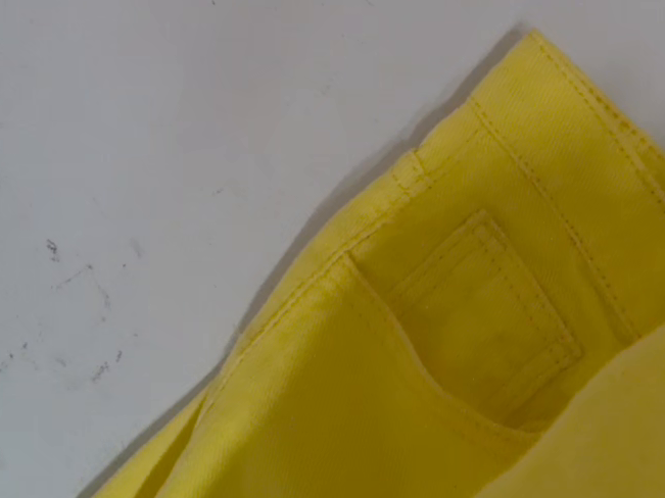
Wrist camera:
Input: Straight-line distance, pixel x=551, y=293 to pixel x=496, y=54? [mm]
Output: 87
Input: Straight-line distance, pixel x=113, y=421 to pixel x=161, y=206? [mm]
Output: 81
Input: Straight-line distance, pixel x=75, y=492 to pixel x=179, y=354? [mm]
Output: 66
Input: Which would the camera see as farther away: pixel x=496, y=54 or pixel x=103, y=435?
Output: pixel x=103, y=435
